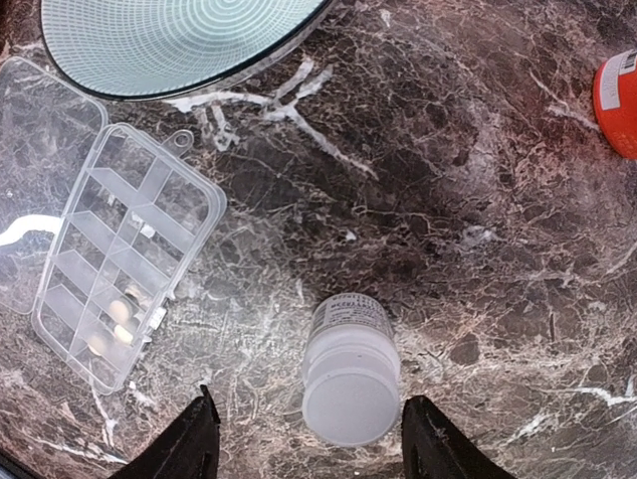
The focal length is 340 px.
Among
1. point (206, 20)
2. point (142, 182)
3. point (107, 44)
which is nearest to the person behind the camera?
point (107, 44)

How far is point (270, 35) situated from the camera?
3.13 inches

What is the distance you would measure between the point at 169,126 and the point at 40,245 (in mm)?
108

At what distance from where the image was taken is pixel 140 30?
0.107 meters

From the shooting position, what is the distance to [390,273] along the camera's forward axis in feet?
0.471

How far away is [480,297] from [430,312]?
0.081 feet

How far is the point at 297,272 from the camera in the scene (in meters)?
0.146

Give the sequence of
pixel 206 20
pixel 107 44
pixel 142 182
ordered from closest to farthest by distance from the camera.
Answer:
pixel 107 44, pixel 206 20, pixel 142 182

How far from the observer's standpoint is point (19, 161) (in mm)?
145

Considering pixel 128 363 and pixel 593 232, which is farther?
pixel 128 363

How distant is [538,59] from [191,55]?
0.151 meters

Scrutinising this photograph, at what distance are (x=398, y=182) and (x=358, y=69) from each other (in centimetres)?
4.9

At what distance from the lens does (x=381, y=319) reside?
124mm

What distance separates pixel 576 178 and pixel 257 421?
200mm

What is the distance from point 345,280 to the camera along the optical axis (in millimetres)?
145

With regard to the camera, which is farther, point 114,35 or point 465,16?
point 465,16

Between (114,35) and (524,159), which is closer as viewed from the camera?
(114,35)

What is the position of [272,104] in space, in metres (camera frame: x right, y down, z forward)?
(-0.019, -0.056, 0.134)

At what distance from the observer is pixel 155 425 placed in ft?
0.553

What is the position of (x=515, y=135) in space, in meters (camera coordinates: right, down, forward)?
(0.087, -0.045, 0.129)

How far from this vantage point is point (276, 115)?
0.135m

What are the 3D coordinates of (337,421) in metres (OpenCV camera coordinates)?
(0.006, 0.052, 0.089)

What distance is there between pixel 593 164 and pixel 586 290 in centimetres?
6.3
